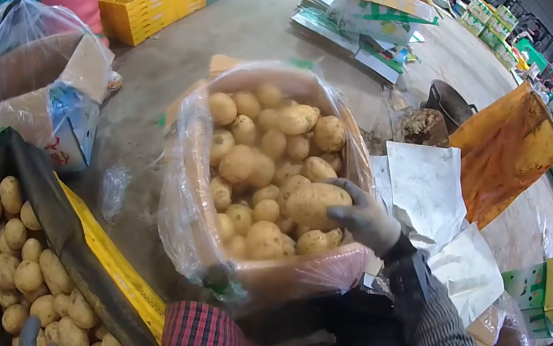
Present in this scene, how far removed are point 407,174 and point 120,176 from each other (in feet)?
3.148

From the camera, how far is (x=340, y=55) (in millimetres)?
1333

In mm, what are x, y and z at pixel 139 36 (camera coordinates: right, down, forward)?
(-680, -731, 1050)

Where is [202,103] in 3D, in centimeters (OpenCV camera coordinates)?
(-16.4, -15.9, 54.5)

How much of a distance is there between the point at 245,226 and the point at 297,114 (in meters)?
0.282

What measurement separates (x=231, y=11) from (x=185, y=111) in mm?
1195

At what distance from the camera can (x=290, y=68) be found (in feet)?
2.140

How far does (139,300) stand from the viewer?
0.441 metres

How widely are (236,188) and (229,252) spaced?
178 millimetres

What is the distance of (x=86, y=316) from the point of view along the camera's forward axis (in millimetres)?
281

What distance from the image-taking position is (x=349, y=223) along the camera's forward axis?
355 mm

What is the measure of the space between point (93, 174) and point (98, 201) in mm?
103

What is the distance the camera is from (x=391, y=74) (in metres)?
1.398

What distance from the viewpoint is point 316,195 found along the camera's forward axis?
1.189 feet

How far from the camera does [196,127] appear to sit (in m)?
0.511

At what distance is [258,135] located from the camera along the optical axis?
675 millimetres

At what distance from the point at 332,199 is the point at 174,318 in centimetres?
29.4

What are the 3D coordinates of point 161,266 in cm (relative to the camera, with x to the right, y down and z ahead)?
(-36.5, 28.8, 71.2)
